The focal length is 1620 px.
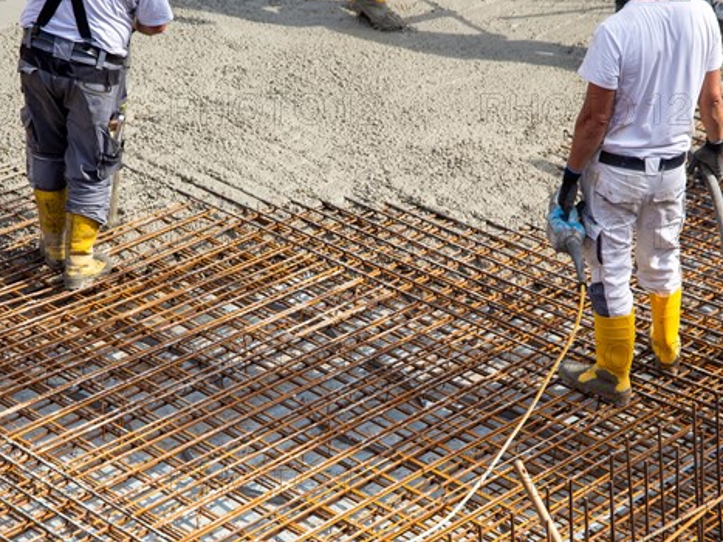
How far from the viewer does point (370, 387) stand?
6.14 metres

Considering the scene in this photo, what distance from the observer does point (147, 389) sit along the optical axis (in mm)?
6071

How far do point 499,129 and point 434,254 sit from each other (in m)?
1.40

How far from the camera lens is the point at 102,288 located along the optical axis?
6.74 m

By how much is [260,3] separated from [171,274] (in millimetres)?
3262

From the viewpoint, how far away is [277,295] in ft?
22.1

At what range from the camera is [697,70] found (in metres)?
5.59

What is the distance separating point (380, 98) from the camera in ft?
28.0

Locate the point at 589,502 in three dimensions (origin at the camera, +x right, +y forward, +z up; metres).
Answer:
(0.77, 5.49, -0.78)

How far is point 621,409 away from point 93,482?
1.95 meters

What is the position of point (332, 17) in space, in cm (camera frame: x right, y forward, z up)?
(-17, 958, 149)

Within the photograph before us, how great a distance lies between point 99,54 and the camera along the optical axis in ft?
20.8

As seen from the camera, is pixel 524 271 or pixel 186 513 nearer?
pixel 186 513

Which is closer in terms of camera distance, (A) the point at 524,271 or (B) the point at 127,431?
(B) the point at 127,431

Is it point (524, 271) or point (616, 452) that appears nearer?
point (616, 452)

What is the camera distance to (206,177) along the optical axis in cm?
774

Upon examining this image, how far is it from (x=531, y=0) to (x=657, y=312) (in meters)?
4.32

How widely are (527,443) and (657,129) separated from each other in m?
1.21

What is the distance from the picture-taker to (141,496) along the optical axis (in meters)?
5.48

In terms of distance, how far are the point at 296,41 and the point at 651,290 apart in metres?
3.74

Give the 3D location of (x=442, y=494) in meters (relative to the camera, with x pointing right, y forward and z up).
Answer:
(0.28, 5.59, -0.77)
